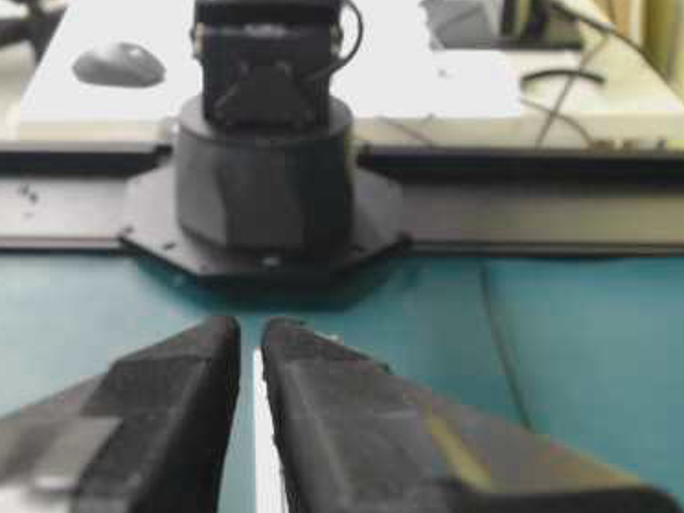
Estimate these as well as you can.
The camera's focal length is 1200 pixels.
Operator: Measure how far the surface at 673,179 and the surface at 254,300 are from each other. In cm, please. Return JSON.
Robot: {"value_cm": 36.4}
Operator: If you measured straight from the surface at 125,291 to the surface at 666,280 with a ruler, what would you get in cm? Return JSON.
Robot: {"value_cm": 34.7}
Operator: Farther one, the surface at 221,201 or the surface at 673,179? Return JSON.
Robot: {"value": "surface at 673,179"}
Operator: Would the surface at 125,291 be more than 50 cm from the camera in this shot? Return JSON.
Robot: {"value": true}
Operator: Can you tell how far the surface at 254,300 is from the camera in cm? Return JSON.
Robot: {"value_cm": 73.6}
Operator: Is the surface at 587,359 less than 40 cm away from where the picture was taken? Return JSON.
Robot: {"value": false}
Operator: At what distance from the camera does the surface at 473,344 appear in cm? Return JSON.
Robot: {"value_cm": 70.3}
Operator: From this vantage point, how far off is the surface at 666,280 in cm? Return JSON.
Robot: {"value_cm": 78.2}
